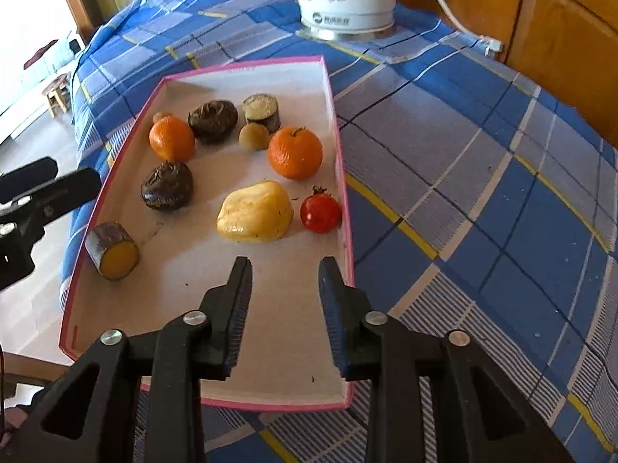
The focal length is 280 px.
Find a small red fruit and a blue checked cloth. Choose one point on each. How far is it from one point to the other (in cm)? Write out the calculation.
Small red fruit: pixel (319, 209), depth ≈ 17.4 cm
Blue checked cloth: pixel (500, 222), depth ≈ 17.7 cm
Gap in the image plane ≈ 15.3 cm
Depth gap = 17.7 - 17.4 = 0.3 cm
Straight-line distance = √(gap in the image plane² + depth gap²) = √(15.3² + 0.3²) = 15.3 cm
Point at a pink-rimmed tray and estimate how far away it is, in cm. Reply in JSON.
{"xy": [284, 370], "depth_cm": 13.7}
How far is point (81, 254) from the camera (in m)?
0.17
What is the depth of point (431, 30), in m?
0.38
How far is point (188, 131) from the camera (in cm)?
22.5
